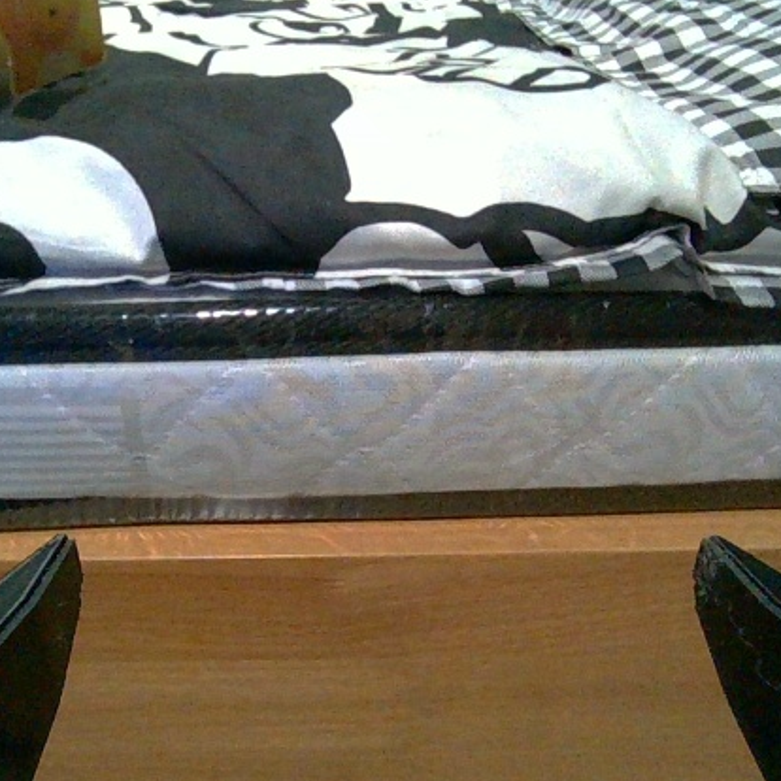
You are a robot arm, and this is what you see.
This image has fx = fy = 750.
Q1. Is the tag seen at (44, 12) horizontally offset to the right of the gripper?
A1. No.

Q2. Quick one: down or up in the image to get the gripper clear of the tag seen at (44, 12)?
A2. Down.

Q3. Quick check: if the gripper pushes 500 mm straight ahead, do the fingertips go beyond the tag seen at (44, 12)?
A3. Yes.

